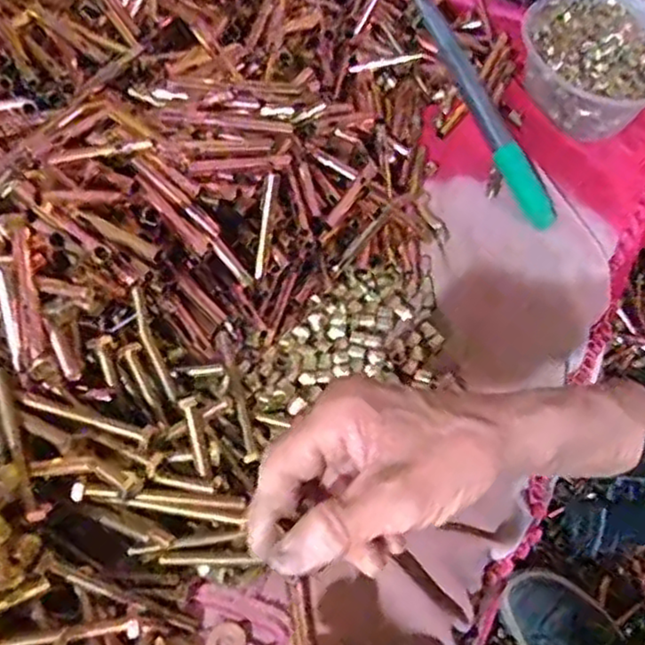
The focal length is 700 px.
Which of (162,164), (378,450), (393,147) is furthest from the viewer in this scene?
(393,147)

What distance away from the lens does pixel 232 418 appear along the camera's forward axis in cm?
52.0

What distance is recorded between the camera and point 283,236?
0.565 m

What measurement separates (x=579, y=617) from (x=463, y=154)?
50.9 centimetres

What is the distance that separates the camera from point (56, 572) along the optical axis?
1.386 ft

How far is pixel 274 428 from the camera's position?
524mm

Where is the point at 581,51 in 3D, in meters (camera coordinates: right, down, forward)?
(0.251, -0.263, 0.651)

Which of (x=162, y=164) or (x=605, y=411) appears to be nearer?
(x=605, y=411)

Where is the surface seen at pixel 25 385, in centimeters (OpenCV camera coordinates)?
(-19.3, 4.1, 47.5)

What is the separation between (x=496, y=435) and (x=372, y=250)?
328 millimetres

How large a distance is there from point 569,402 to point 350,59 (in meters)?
0.515

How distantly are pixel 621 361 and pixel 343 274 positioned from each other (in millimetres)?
542

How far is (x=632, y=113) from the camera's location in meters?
0.640

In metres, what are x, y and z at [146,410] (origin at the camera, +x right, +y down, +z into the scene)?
(-0.123, 0.061, 0.504)

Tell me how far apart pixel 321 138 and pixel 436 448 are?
0.373m

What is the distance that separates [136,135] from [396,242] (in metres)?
0.230

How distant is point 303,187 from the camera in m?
0.580

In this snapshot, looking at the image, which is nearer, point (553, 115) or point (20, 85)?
point (20, 85)

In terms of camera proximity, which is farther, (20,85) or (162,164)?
(20,85)

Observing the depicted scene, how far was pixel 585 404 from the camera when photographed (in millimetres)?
325

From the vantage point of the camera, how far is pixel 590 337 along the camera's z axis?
63.0 centimetres

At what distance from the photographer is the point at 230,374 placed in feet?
1.740

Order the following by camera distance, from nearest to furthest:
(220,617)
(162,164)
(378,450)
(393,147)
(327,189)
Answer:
(378,450), (220,617), (162,164), (327,189), (393,147)
